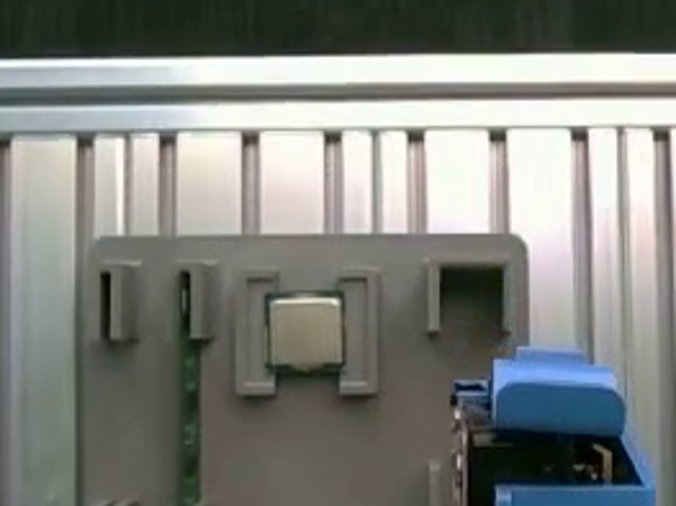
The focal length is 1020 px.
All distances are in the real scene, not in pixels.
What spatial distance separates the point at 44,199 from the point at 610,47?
3.155ft

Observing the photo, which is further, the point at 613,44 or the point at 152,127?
the point at 613,44

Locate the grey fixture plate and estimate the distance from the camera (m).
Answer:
(304,476), 0.474 m

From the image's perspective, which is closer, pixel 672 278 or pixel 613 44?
pixel 672 278

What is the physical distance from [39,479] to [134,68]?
20.1 cm

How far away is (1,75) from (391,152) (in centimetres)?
19.1

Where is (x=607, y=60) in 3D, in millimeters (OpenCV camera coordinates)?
(132, -94, 487)

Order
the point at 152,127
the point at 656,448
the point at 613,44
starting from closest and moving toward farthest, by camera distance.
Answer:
the point at 656,448 < the point at 152,127 < the point at 613,44

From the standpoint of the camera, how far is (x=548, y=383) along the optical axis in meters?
0.133

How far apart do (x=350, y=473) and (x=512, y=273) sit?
0.395 ft

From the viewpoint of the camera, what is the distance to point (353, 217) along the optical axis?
0.491 meters

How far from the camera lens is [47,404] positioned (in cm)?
49.7

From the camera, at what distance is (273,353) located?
0.469 m

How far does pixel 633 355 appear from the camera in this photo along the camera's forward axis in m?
0.472

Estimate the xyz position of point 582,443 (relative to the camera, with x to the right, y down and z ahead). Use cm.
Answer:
(3.3, 2.6, 13.3)

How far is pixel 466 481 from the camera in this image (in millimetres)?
131

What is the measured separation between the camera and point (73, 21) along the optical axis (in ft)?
4.531

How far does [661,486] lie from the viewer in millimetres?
469
